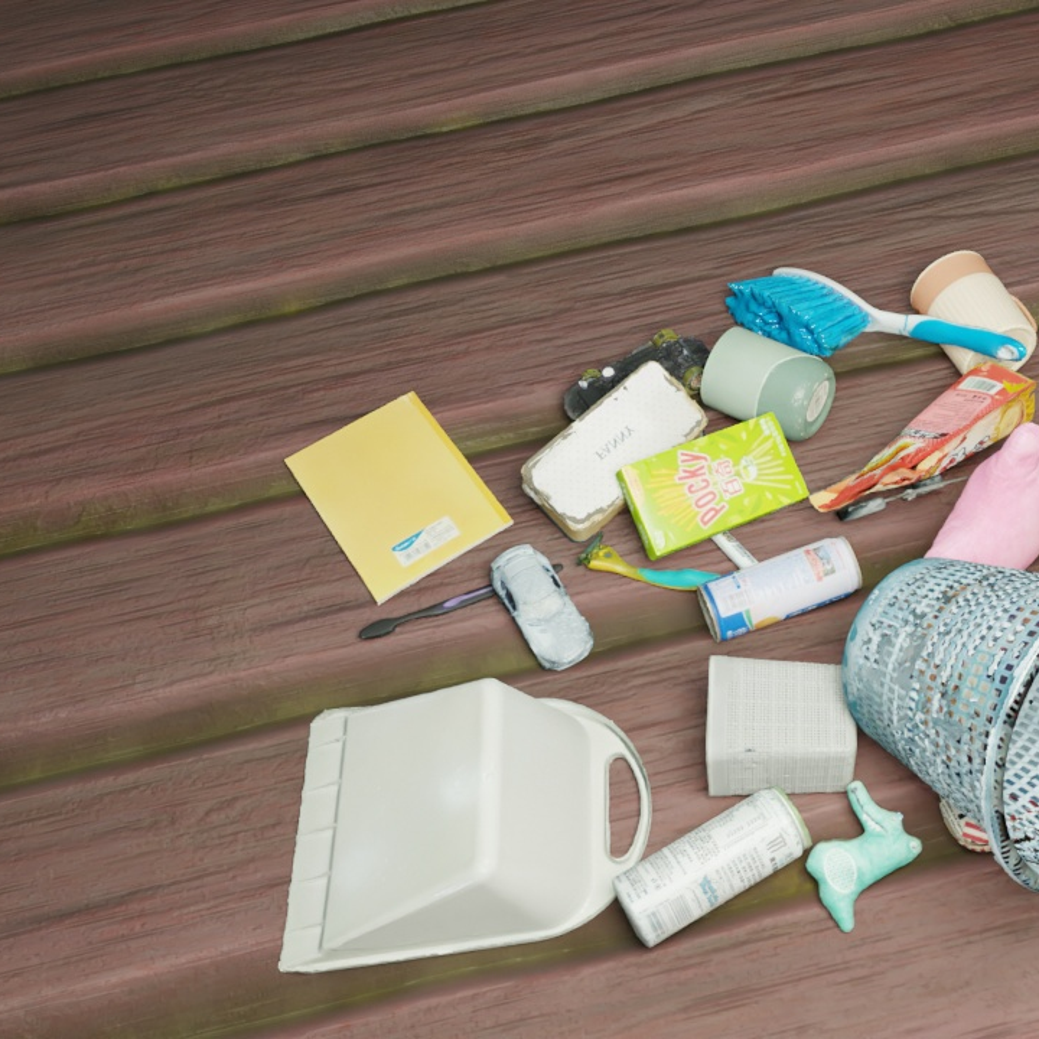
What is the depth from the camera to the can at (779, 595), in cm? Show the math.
Opposite edges: (703, 615), (857, 560)
True size across the line of sight ≈ 14.0 cm
Size in the image = √((857 - 703)² + (615 - 560)²) = 164 px
Focal length ≈ 1320 px
Depth = focal length · true size / size in the image = 1320 · 14.0 / 164 = 112.7 cm
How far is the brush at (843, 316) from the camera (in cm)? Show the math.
Opposite edges: (758, 278), (1018, 362)
True size across the line of sight ≈ 26.1 cm
Size in the image = √((1018 - 758)² + (362 - 278)²) = 273 px
Depth = focal length · true size / size in the image = 1320 · 26.1 / 273 = 126.2 cm
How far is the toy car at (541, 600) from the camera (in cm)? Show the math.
Opposite edges: (505, 550), (576, 664)
True size across the line of sight ≈ 11.7 cm
Size in the image = √((576 - 505)² + (664 - 550)²) = 134 px
Depth = focal length · true size / size in the image = 1320 · 11.7 / 134 = 115.3 cm
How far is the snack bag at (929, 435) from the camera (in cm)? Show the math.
Opposite edges: (820, 511), (1018, 372)
True size across the line of sight ≈ 21.3 cm
Size in the image = √((1018 - 820)² + (511 - 372)²) = 242 px
Depth = focal length · true size / size in the image = 1320 · 21.3 / 242 = 116.2 cm
